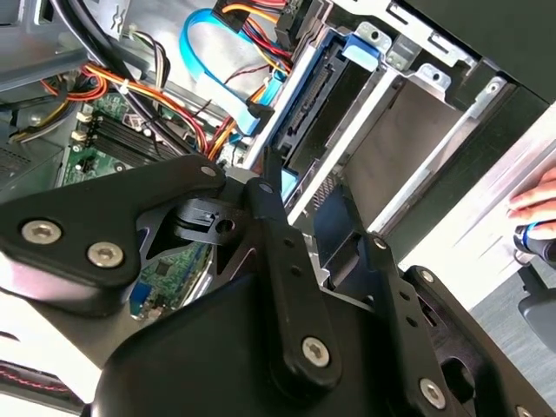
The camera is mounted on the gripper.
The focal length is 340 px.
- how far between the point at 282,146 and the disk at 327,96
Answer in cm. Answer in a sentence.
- The distance separating the point at 282,146 and the disk at 327,96 is roughly 3.5 cm.
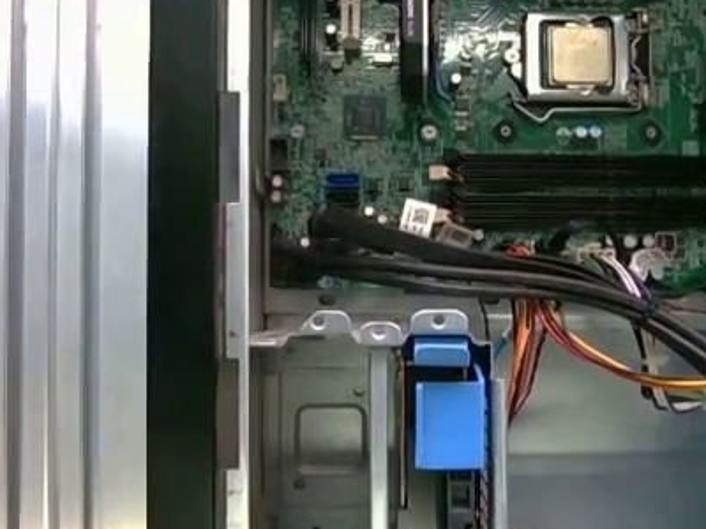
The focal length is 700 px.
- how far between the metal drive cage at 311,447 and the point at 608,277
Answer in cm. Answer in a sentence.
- The distance separating the metal drive cage at 311,447 and the point at 608,277 is roughly 17.1 cm.
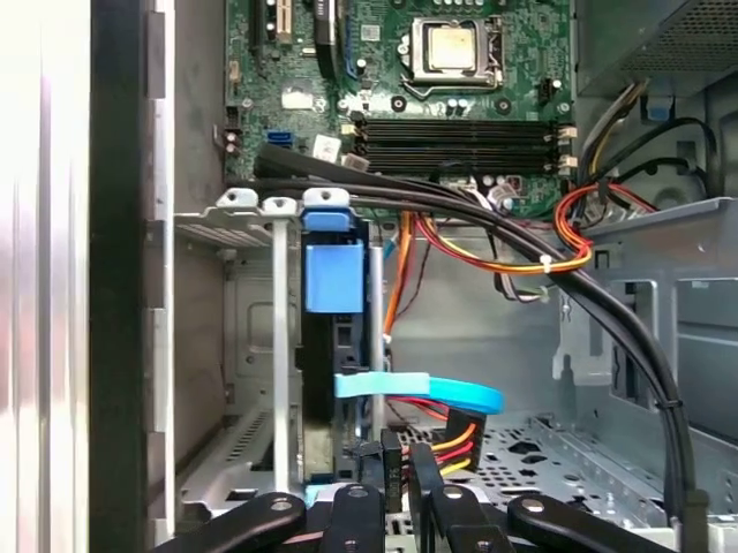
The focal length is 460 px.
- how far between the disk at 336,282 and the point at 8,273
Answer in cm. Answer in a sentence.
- The distance separating the disk at 336,282 and the point at 8,273 is roughly 28.8 cm.
